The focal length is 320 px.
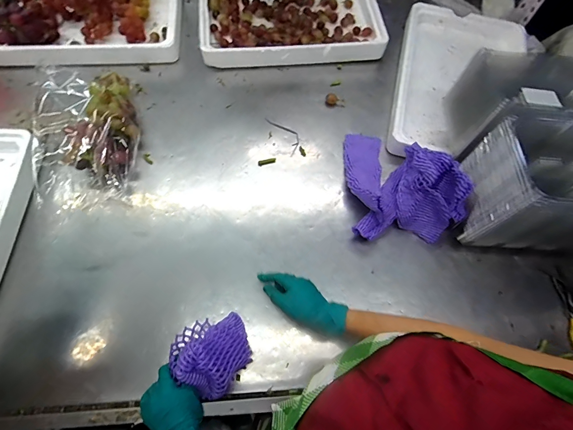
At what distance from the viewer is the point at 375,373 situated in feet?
0.892

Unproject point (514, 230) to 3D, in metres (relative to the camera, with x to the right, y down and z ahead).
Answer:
(0.369, 0.025, 0.516)

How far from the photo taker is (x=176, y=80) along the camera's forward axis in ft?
2.743

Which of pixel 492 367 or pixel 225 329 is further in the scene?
pixel 225 329

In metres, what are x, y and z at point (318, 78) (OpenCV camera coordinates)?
(0.087, -0.369, 0.860)

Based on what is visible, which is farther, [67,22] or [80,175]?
[67,22]

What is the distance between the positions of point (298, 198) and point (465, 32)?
75.0 cm

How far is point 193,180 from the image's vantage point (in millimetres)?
694

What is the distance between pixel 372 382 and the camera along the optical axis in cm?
26.3

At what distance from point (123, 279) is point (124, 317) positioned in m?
0.072

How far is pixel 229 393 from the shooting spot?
523 millimetres

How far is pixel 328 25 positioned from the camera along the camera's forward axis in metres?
0.915

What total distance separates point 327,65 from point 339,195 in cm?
40.5

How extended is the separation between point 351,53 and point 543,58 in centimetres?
42.1

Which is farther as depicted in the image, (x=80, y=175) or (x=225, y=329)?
(x=80, y=175)

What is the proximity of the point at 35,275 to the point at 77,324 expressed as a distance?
129mm

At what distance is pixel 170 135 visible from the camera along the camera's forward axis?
2.439 feet

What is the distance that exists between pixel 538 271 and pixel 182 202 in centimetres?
75.0

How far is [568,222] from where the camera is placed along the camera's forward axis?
1.565 feet

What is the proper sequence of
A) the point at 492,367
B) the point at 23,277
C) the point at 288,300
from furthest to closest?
1. the point at 23,277
2. the point at 288,300
3. the point at 492,367

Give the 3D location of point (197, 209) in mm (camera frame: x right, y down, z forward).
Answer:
(-186, -11, 667)

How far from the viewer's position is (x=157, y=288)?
0.605 meters

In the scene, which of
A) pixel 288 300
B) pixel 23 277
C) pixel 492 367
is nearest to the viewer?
pixel 492 367
